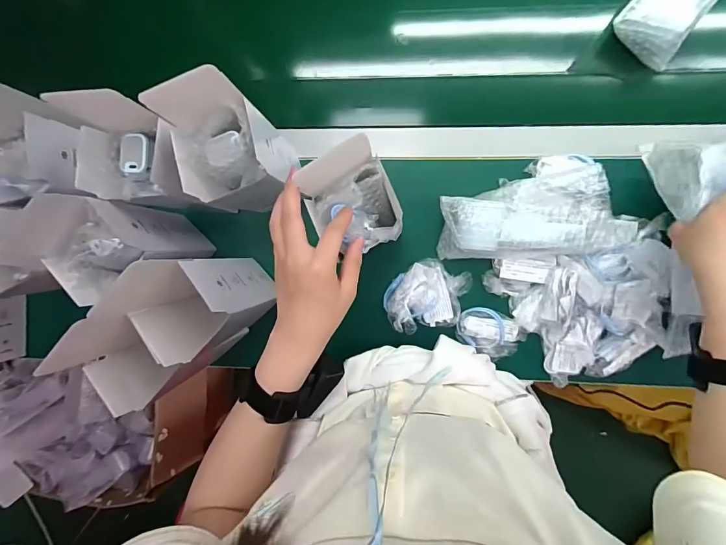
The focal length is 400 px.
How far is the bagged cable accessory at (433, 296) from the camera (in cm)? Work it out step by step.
Opposite edges: (386, 290), (469, 290)
Actual span ≈ 11.0 cm
Span in the image = 469 - 386 = 83 px
Distance from the camera = focal length * actual span / span in the image = 400 * 11.0 / 83 = 53.0 cm
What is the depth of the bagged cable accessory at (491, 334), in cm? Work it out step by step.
Opposite edges: (459, 316), (517, 348)
Actual span ≈ 8.9 cm
Span in the image = sqrt((517 - 459)^2 + (348 - 316)^2) = 66 px
Distance from the camera = focal length * actual span / span in the image = 400 * 8.9 / 66 = 53.9 cm
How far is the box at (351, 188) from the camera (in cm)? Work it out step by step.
Opposite edges: (327, 151), (372, 247)
Actual span ≈ 10.0 cm
Span in the image = sqrt((372 - 327)^2 + (247 - 151)^2) = 106 px
Distance from the camera = focal length * actual span / span in the image = 400 * 10.0 / 106 = 37.7 cm
